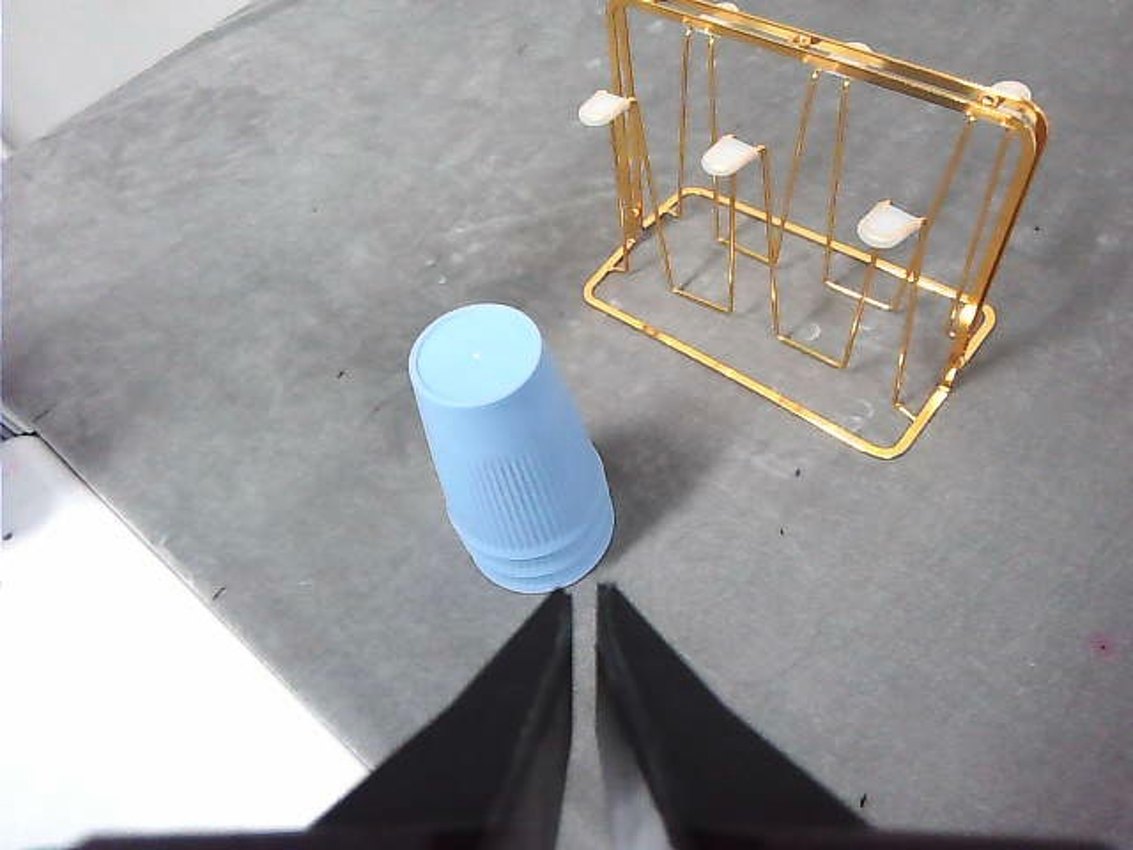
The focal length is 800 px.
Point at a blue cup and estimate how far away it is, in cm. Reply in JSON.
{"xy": [521, 473], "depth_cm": 34.5}
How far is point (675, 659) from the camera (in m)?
0.10
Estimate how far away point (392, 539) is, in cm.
45.4
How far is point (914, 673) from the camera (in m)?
0.37
